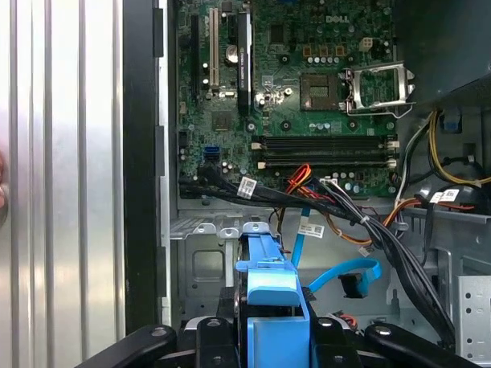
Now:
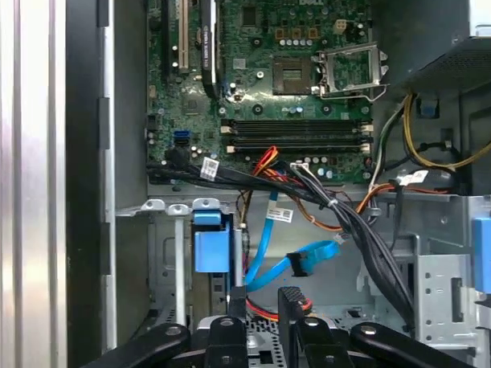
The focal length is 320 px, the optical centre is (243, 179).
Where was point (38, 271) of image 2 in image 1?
[69, 284]
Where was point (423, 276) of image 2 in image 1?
[464, 297]
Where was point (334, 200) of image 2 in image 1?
[366, 217]
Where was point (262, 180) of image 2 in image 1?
[296, 198]
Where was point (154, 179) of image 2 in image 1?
[185, 194]
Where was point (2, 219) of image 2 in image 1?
[34, 232]
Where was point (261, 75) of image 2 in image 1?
[289, 91]
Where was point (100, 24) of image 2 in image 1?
[156, 54]
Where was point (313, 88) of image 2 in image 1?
[339, 104]
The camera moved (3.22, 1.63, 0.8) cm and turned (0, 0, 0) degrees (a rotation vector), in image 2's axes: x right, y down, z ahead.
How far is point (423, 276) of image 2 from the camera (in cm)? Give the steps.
Match in image 1: (464, 297)
Lens distortion: small
With the camera's turn undone = (464, 297) rotated by (0, 0, 0) degrees = (464, 297)
Disparity in x = 464 − 423 = 41 px
Pixels from centre = 464 − 243 = 221 px
Depth = (focal length × move right − pixels from centre × move ahead) ÷ disparity = (320 × 3.22 − 221 × 0.8) ÷ 41 = (1030.4 − 176.8) ÷ 41 = 853.6 ÷ 41 = 20.8 cm
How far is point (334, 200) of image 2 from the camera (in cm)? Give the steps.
Match in image 1: (366, 217)
Lens distortion: small
With the camera's turn undone = (366, 217) rotated by (0, 0, 0) degrees = (366, 217)
Disparity in x = 366 − 334 = 32 px
Pixels from centre = 366 − 243 = 123 px
Depth = (focal length × move right − pixels from centre × move ahead) ÷ disparity = (320 × 3.22 − 123 × 0.8) ÷ 32 = (1030.4 − 98.4) ÷ 32 = 932 ÷ 32 = 29.1 cm
